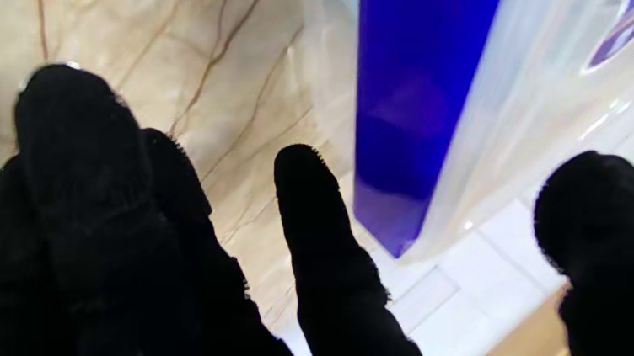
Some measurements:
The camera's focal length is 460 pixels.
Distance to pixel (502, 216) exceeds distance to pixel (110, 17) by how much? Answer in a sentence.
Answer: Measured from the camera, pixel (502, 216) sits behind pixel (110, 17) by 33.7 cm.
Distance to pixel (321, 108) exceeds distance to pixel (174, 104) by how much? Answer in a sentence.
Answer: Measured from the camera, pixel (321, 108) sits behind pixel (174, 104) by 6.0 cm.
Distance to pixel (269, 213) exceeds distance to pixel (12, 87) by how much? Answer in a sentence.
Answer: Measured from the camera, pixel (269, 213) sits behind pixel (12, 87) by 13.9 cm.
How far away from the viewer does pixel (221, 114) sit? Answer in a sentence.
Answer: Relative to the camera, pixel (221, 114) sits at a depth of 16.4 cm.
